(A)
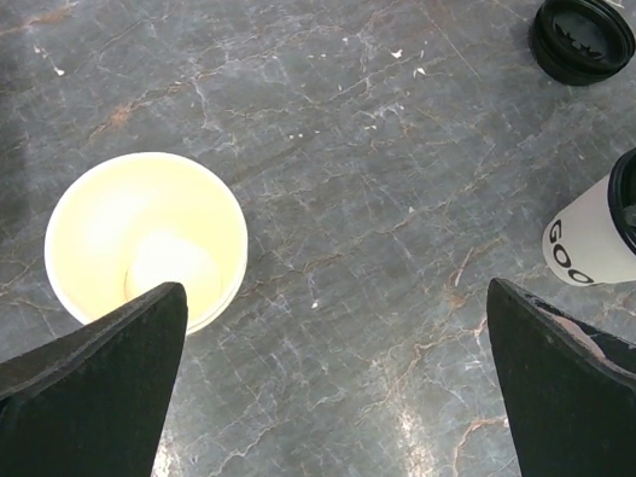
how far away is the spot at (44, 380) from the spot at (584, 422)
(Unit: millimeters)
89mm

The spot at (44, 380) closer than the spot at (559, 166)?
Yes

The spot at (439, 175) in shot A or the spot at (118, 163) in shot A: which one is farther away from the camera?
The spot at (439, 175) in shot A

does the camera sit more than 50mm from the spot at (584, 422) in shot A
Yes

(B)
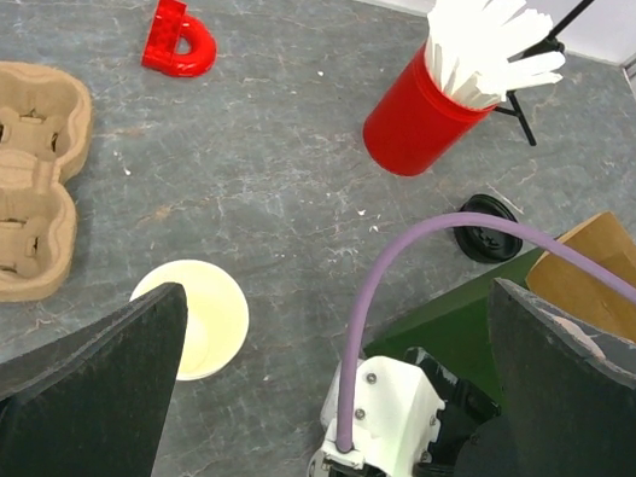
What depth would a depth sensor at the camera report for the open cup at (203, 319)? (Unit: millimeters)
398mm

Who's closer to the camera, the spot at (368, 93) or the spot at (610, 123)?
The spot at (368, 93)

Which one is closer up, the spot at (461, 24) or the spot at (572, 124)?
The spot at (461, 24)

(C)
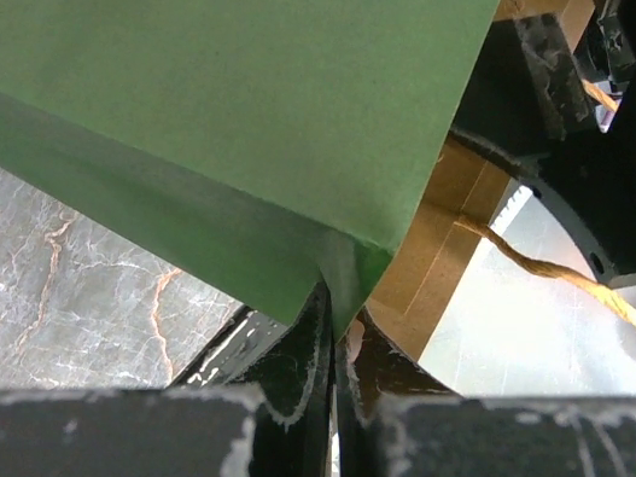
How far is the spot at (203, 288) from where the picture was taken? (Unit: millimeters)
333mm

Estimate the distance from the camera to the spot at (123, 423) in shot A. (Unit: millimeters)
108mm

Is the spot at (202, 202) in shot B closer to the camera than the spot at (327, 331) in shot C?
No

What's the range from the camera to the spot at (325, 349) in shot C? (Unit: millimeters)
99mm

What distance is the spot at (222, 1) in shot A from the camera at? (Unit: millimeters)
431mm

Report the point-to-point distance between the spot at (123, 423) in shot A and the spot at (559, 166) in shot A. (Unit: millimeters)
423mm

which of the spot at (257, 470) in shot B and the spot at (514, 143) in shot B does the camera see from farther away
The spot at (514, 143) in shot B

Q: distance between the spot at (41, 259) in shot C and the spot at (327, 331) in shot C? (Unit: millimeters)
239mm

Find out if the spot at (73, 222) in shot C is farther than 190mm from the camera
Yes

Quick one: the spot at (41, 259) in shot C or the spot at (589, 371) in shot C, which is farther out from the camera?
The spot at (589, 371) in shot C

